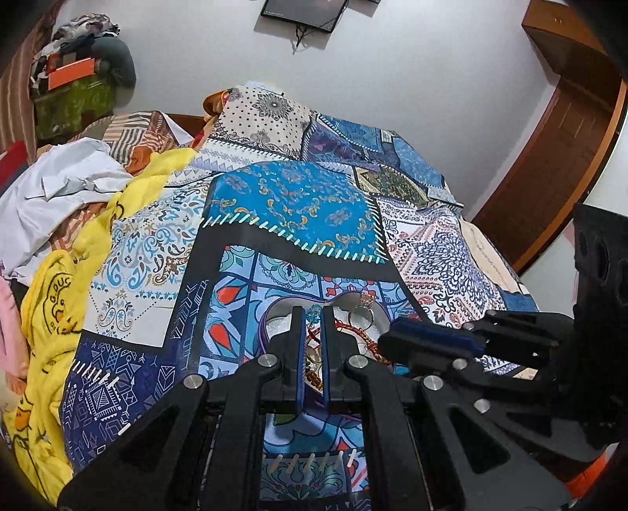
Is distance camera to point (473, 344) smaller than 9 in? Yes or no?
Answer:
Yes
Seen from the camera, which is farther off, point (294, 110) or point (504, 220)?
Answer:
Point (504, 220)
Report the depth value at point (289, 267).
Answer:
~8.7 in
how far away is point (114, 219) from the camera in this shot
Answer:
~10.0 in
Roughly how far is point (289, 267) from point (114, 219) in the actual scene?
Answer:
~10.8 in
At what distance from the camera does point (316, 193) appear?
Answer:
~12.5 in
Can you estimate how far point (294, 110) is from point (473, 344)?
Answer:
~24.9 in
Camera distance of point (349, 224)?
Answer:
~11.7 in
